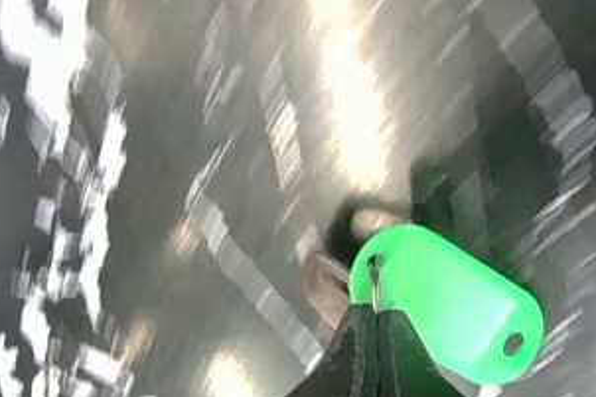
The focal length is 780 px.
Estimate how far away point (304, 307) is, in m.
0.182
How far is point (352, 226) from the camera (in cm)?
16.7
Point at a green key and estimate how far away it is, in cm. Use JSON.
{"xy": [478, 322], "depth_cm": 15.0}
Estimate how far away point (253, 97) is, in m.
0.158
